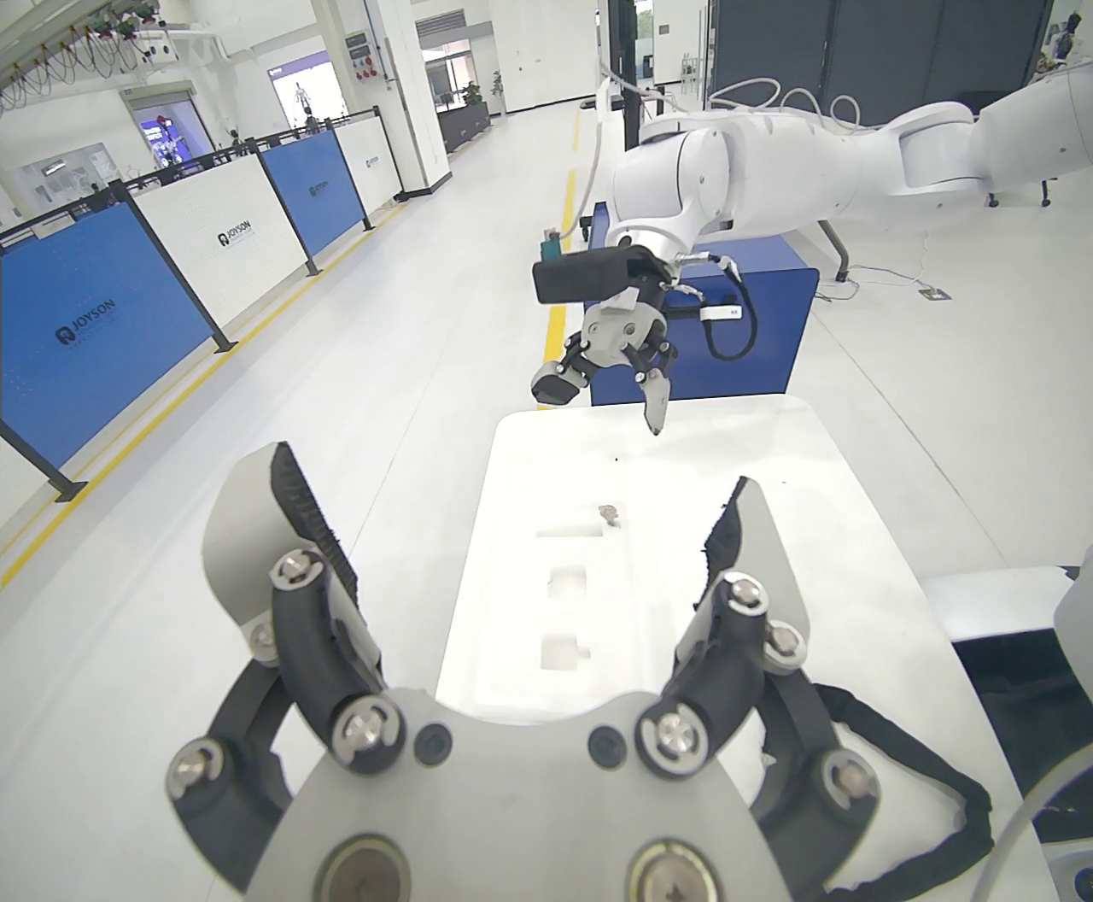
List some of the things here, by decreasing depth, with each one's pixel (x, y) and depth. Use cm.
1. white partition panel: [365, 146], 475.8 cm
2. blue partition panel: [312, 176], 391.6 cm
3. white partition panel: [225, 228], 301.5 cm
4. blue box: [781, 288], 69.9 cm
5. small metal part: [746, 595], 8.2 cm
6. small metal part: [297, 569], 8.2 cm
7. small metal part: [786, 649], 7.7 cm
8. small metal part: [202, 758], 6.3 cm
9. small metal part: [433, 744], 6.0 cm
10. small metal part: [846, 777], 6.0 cm
11. small metal part: [606, 746], 6.0 cm
12. small metal part: [367, 723], 5.9 cm
13. small metal part: [675, 737], 5.9 cm
14. small metal part: [371, 868], 4.9 cm
15. small metal part: [665, 870], 4.7 cm

